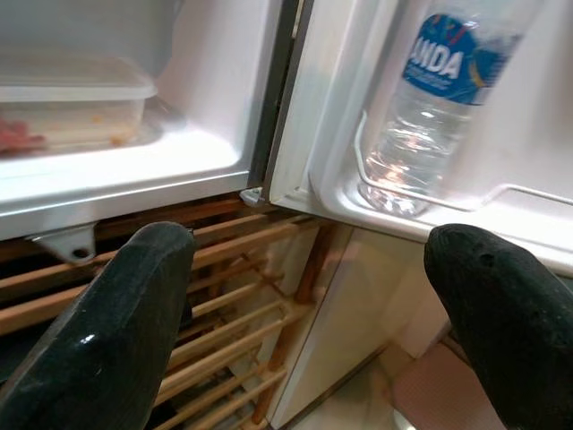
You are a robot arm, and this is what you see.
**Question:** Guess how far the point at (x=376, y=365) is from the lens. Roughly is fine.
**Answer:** 0.97 metres

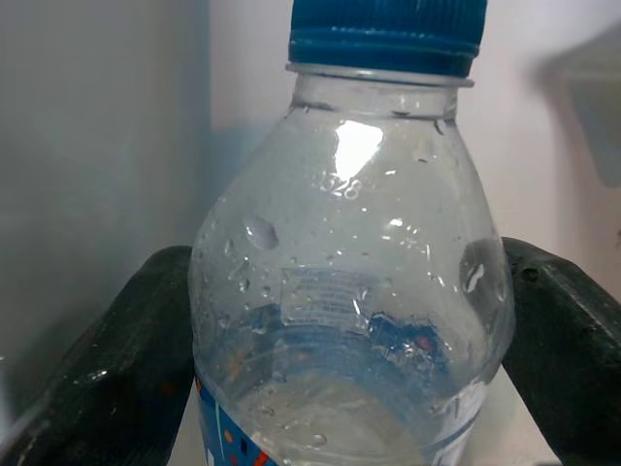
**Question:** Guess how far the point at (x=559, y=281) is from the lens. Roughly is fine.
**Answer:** 0.07 metres

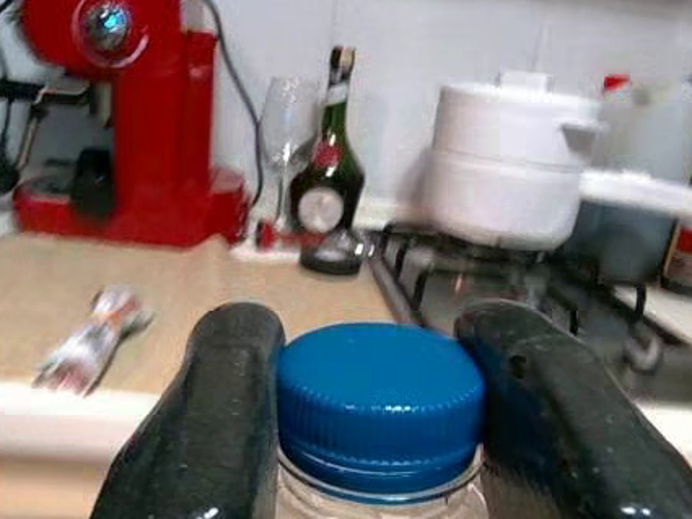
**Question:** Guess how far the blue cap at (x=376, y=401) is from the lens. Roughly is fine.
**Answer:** 0.08 metres

